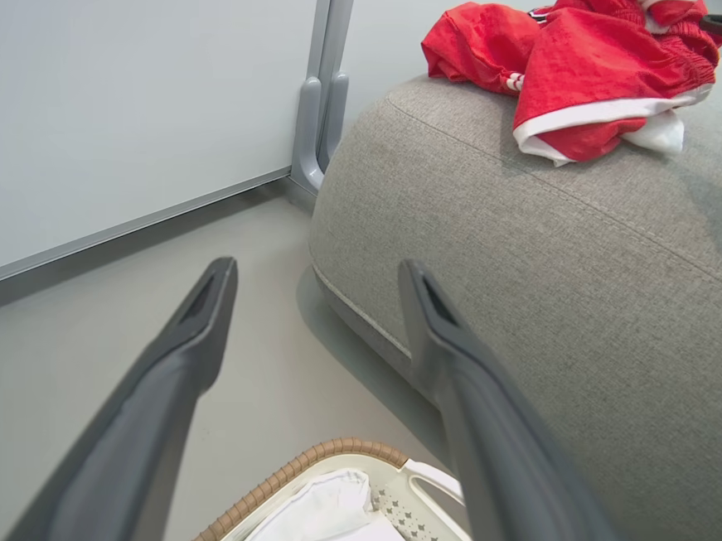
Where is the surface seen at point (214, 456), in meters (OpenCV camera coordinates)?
(-0.154, 0.198, 0.416)

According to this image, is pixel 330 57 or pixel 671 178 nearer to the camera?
pixel 671 178

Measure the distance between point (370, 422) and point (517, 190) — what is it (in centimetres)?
31.7

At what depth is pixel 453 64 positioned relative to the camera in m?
0.378

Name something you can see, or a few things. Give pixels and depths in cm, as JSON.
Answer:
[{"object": "clothing", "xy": [570, 56], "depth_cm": 29.8}, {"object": "seat", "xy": [603, 279], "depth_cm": 29.7}, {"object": "grey post", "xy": [322, 88], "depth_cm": 66.2}]

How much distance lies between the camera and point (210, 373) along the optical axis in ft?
0.269

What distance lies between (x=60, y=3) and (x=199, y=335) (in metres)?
0.436

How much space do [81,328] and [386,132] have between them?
1.453 feet

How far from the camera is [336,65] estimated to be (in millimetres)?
654

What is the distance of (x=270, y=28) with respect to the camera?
0.518m

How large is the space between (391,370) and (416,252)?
0.234m

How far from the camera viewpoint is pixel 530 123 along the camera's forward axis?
0.991 ft

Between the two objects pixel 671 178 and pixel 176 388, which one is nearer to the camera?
pixel 176 388

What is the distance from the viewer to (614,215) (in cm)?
30.1

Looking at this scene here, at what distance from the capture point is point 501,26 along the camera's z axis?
1.158 feet

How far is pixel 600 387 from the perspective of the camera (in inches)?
12.40

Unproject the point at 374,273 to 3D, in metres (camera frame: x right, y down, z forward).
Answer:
(0.014, 0.003, 0.417)

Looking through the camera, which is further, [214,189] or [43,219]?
[214,189]
